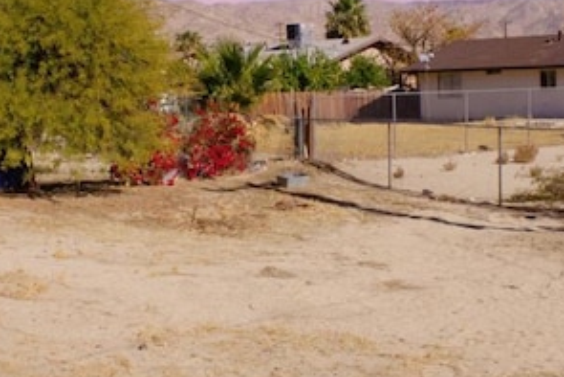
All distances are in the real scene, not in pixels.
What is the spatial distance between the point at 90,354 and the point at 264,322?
92.8 inches

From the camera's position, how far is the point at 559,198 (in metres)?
21.5

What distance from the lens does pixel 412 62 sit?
70530 mm

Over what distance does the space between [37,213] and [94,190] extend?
382 cm

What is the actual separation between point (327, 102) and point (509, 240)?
33.8 m

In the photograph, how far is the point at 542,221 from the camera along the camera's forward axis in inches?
759

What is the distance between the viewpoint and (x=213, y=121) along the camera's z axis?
84.8 ft

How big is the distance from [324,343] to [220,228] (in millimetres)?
8086

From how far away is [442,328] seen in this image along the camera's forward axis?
11171 mm

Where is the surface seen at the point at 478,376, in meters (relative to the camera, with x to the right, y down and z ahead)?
(1.73, 1.64, 9.24)

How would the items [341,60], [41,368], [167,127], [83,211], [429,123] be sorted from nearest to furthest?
[41,368]
[83,211]
[167,127]
[429,123]
[341,60]

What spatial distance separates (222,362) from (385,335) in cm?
210

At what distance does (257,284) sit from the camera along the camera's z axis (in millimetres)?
13314

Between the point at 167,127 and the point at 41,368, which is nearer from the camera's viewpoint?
the point at 41,368

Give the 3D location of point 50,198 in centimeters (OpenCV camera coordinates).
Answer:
(-481, 19, 2157)

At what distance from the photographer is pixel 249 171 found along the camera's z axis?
2687cm

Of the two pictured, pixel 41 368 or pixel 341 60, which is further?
pixel 341 60

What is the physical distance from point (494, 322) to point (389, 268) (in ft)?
11.2

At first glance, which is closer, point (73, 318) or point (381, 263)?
point (73, 318)

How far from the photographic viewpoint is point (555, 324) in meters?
11.5

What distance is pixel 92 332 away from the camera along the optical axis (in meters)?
10.2

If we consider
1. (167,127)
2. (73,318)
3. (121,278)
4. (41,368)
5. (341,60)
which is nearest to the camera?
(41,368)

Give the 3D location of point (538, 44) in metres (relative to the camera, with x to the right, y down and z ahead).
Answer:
(14.14, -7.92, 57.08)
